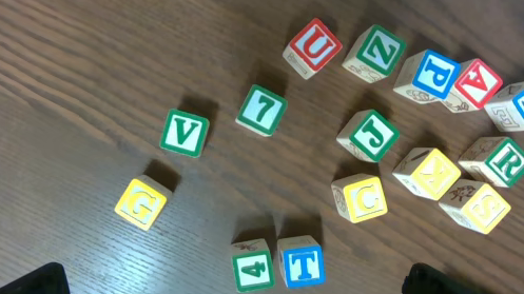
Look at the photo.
Q1. Which side, right or left, should the arm veer to deliberately nudge the B-sided cube at column 476, row 206?
(A) right
(B) left
A1. (A)

Q2. If someone who confuses left with right were asked to point at the object on the right here, which would they point at, the yellow cube at column 358, row 189 or the B-sided cube at column 476, row 206?
(A) the B-sided cube
(B) the yellow cube
A2. (B)

